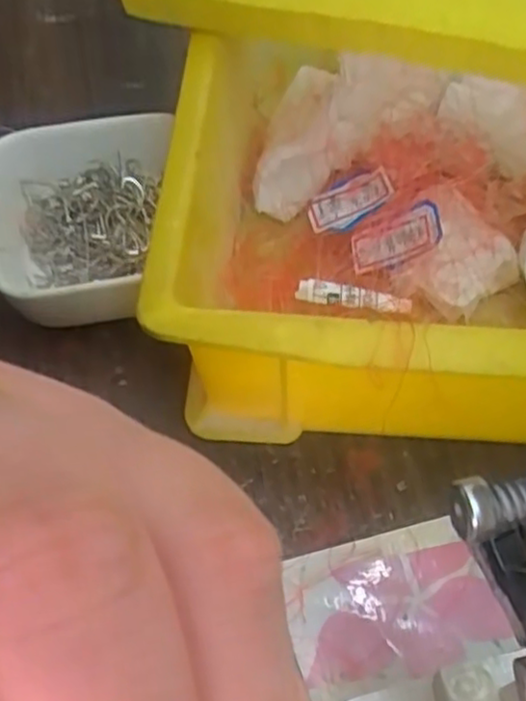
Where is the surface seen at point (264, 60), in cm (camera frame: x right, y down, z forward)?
(0.3, -12.3, 32.9)

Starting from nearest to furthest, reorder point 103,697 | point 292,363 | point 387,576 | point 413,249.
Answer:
point 103,697, point 292,363, point 387,576, point 413,249

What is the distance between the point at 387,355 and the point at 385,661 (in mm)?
100

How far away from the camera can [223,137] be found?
0.278 m

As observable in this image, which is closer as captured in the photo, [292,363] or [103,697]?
[103,697]

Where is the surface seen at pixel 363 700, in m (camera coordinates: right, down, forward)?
(0.028, 0.100, 0.180)

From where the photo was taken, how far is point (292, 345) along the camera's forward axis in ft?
0.613

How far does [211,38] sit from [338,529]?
174 mm

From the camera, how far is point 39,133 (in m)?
0.298

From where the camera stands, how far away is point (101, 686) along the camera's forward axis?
5.2cm

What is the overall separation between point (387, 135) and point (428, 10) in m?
0.043

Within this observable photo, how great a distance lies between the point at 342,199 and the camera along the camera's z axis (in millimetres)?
285

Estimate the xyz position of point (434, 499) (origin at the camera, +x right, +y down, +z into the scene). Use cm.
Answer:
(6.2, 5.3, 23.5)

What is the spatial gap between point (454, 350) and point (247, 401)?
64 mm

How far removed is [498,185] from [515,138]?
24 millimetres

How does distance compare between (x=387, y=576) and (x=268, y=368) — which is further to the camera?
(x=387, y=576)

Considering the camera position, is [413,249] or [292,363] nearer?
[292,363]

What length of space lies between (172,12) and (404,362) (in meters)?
0.148

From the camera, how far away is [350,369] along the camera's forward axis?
0.608 ft

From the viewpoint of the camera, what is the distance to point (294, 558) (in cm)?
22.5

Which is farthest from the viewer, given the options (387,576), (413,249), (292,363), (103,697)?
(413,249)

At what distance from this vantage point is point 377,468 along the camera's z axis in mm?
245

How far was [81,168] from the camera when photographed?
0.308m
